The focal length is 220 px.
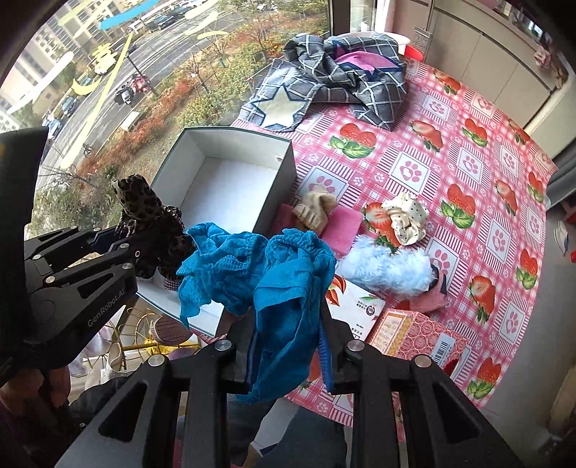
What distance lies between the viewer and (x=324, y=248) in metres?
0.113

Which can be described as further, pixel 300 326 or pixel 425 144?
pixel 425 144

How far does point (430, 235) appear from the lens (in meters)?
0.328

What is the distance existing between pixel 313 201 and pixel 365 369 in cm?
26.2

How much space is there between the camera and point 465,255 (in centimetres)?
31.1

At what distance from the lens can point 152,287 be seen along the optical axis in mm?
332

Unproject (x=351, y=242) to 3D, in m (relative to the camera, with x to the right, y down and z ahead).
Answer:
(0.089, -0.005, 0.320)

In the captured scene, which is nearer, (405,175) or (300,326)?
(300,326)

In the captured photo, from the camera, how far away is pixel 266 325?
0.309ft

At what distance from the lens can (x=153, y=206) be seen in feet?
0.470

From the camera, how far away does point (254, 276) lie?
0.355 ft

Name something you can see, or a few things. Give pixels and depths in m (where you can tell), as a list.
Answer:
- pink patterned box (414, 335): 0.167 m
- crumpled blue cloth (259, 274)
- strawberry tablecloth (468, 151): 0.351 m
- cream dotted scrunchie (407, 218): 0.314 m
- leopard cloth (140, 202): 0.131 m

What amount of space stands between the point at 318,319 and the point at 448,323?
1.102ft

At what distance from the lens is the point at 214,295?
102mm

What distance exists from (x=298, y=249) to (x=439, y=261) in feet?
1.067

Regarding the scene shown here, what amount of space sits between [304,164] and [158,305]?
33.3 centimetres

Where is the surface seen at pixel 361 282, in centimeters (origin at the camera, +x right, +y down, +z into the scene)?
(9.6, 5.0, 28.8)

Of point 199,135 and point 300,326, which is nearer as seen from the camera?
point 300,326
